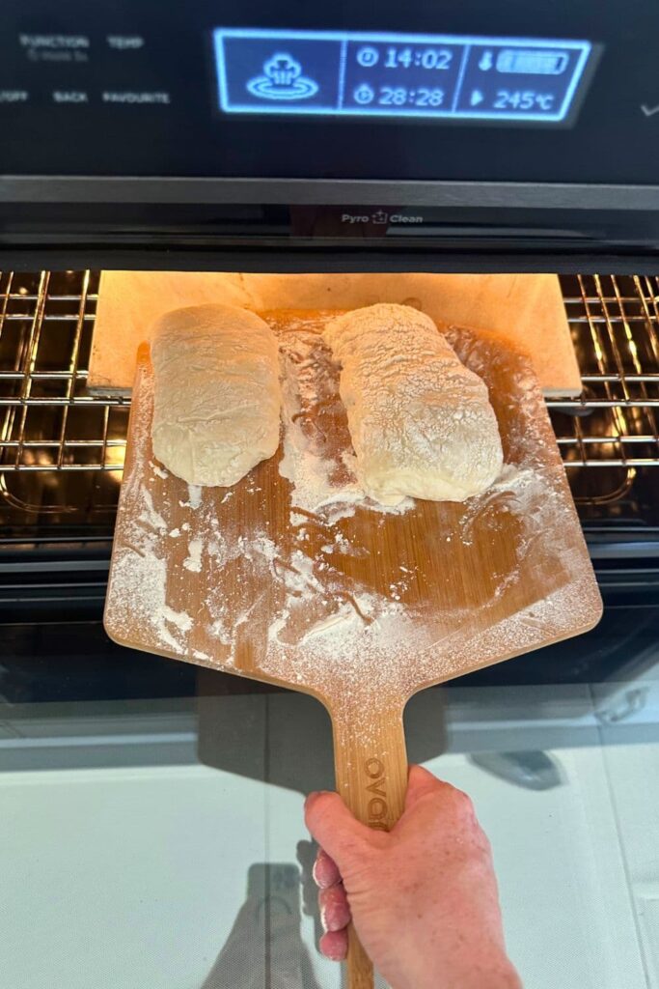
checking depth order, the sourdough ciabatta roll at x=412, y=409 or the digital display screen nearer the camera?
A) the digital display screen
B) the sourdough ciabatta roll

A) the digital display screen

From this vantage point, how far off is the spot at pixel x=201, y=533?
A) 27.1 inches
B) 46.7 inches

A) 27.1 inches

Distance of the spot at pixel x=458, y=173 from the lens?
A) 4.6 inches
B) 9.6 inches
C) 2.2 inches
D) 20.2 inches

D) 20.2 inches

What's the depth to the spot at pixel x=257, y=74?
A) 8.4 inches
B) 3.8 inches
C) 40.4 inches
D) 18.5 inches

D) 18.5 inches

